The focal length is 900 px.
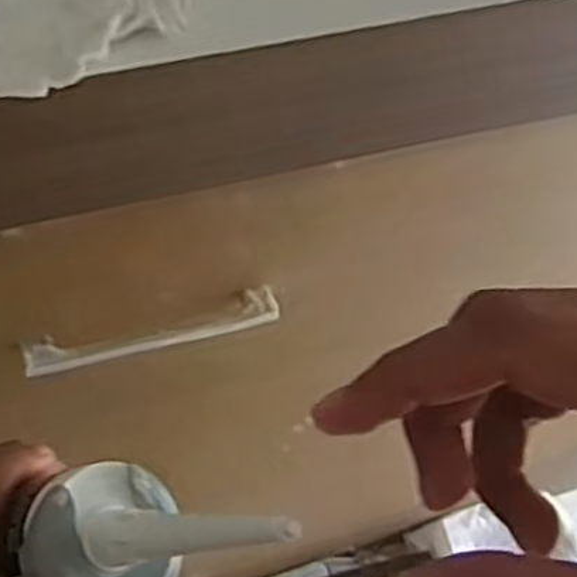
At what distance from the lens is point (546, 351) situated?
0.197 meters

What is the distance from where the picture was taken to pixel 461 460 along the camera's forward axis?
9.17 inches

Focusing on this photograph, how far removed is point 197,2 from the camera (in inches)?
15.41

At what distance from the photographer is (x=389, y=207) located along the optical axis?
765mm

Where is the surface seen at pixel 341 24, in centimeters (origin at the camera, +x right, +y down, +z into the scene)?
(4.0, -20.1, 73.1)

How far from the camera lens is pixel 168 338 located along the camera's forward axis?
648 mm

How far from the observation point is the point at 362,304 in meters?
0.785

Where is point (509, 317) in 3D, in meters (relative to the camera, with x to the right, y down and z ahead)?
(0.049, 0.007, 0.202)

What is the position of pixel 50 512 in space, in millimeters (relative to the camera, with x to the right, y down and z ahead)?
(-72, 68, 263)

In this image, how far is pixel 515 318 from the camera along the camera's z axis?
0.659 ft

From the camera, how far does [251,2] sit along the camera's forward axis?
0.737 meters

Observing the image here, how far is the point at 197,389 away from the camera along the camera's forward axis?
2.476 ft
